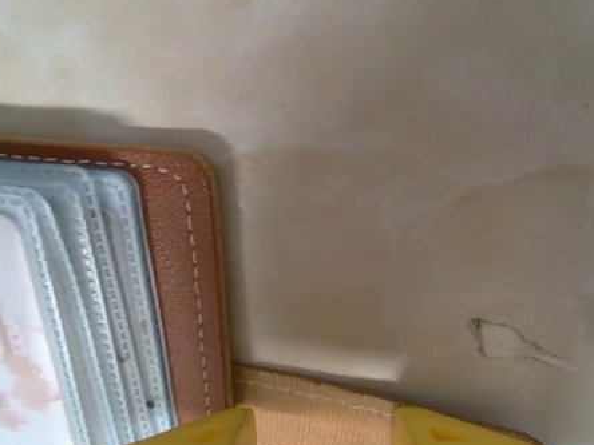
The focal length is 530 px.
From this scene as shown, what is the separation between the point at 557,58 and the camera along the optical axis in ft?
0.213

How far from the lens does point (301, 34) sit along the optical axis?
71mm

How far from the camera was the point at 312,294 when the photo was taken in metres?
0.088

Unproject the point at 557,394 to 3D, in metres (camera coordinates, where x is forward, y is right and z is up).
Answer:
(0.085, 0.044, -0.029)

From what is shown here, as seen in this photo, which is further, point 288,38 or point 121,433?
point 121,433

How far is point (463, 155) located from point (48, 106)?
6.4 cm

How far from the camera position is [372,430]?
0.316ft

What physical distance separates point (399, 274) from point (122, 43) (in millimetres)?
54

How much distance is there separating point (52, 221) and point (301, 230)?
0.038m

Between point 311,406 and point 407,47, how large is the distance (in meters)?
0.065

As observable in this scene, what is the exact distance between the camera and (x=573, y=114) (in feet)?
0.219

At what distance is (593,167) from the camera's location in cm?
6.9

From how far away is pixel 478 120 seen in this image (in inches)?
2.77

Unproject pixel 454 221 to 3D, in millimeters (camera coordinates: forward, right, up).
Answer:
(77, 23, 0)

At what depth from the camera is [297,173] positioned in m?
0.080

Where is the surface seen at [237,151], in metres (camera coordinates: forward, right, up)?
(0.081, -0.009, 0.011)

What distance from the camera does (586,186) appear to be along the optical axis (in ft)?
0.230

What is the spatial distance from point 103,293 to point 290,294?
0.031 m

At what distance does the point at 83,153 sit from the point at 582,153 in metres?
0.073

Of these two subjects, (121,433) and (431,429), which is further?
(121,433)
